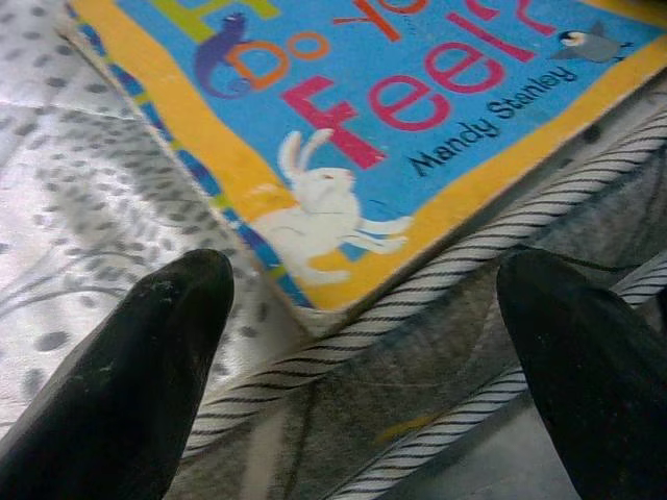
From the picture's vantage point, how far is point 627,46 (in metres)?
0.137

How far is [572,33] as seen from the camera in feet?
0.468

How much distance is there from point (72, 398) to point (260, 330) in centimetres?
5.6

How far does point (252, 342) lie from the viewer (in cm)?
10.9

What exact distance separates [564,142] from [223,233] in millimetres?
104

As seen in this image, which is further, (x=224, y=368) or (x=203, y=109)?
(x=203, y=109)

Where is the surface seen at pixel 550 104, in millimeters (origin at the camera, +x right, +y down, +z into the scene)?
(67, -44, 131)

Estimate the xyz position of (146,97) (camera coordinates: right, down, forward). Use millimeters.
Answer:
(-65, -52, 148)

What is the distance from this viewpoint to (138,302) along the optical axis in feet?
0.228

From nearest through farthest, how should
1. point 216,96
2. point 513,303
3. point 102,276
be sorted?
point 513,303 < point 102,276 < point 216,96

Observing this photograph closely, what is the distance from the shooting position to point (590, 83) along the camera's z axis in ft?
0.436

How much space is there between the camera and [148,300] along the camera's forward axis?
7.0 cm

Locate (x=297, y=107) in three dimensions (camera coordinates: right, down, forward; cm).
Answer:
(-1.2, -4.6, 13.9)

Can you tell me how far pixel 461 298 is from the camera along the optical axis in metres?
0.114

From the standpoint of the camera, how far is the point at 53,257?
0.126 metres

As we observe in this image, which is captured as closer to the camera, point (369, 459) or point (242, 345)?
point (242, 345)

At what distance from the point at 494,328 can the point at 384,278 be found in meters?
0.042

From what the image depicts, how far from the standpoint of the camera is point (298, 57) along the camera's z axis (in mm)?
150

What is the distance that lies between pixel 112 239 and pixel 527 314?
0.115 meters

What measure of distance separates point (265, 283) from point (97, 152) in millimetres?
80

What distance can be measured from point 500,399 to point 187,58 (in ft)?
0.547

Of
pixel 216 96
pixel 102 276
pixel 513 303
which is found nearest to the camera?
pixel 513 303

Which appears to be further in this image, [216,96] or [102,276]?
[216,96]
